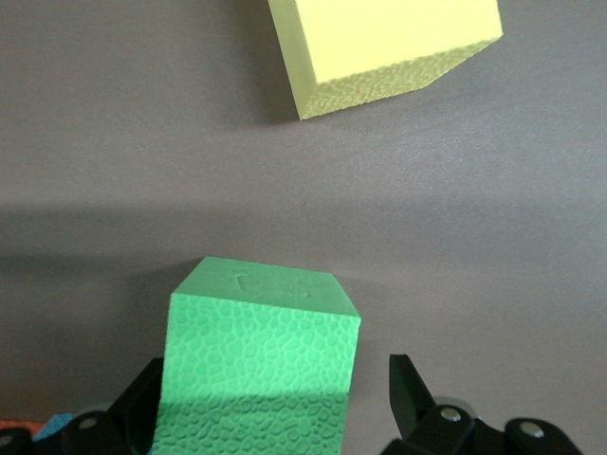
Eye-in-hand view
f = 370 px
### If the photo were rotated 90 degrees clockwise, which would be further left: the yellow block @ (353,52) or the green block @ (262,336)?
the green block

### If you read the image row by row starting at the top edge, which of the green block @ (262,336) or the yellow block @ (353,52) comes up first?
the yellow block

